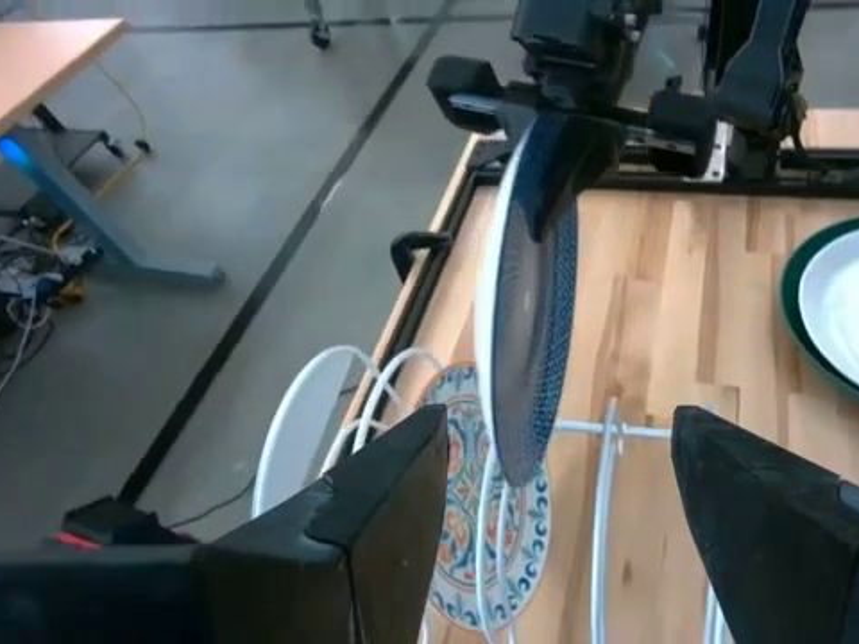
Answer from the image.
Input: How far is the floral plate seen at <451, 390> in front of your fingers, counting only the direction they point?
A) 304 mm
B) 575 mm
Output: A
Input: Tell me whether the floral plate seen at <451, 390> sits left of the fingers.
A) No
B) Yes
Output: B
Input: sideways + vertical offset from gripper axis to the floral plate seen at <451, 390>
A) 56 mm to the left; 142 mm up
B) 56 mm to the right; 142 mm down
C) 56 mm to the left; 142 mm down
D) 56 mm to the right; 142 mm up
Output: C
